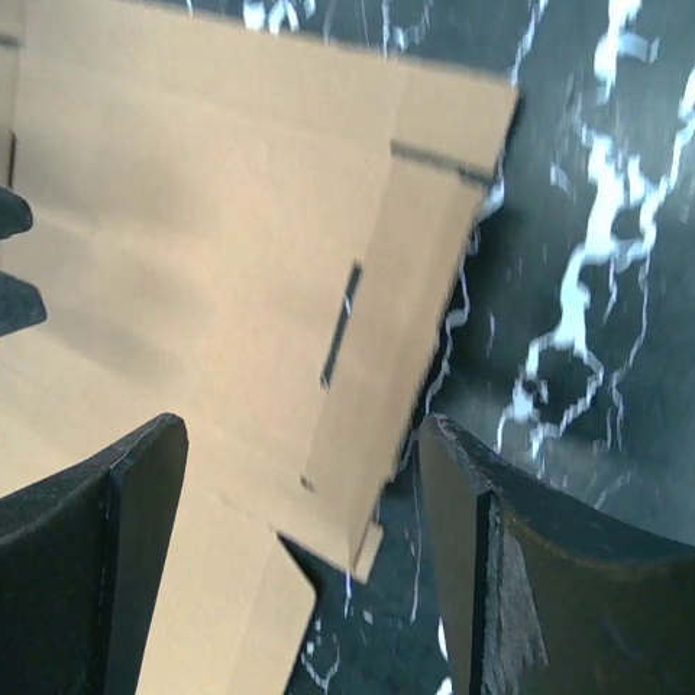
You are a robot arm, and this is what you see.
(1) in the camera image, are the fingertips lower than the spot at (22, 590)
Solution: No.
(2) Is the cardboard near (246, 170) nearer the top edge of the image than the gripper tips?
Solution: Yes.
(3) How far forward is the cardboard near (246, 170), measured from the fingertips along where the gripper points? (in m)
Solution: That'd be 0.130 m.
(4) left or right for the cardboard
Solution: Left.
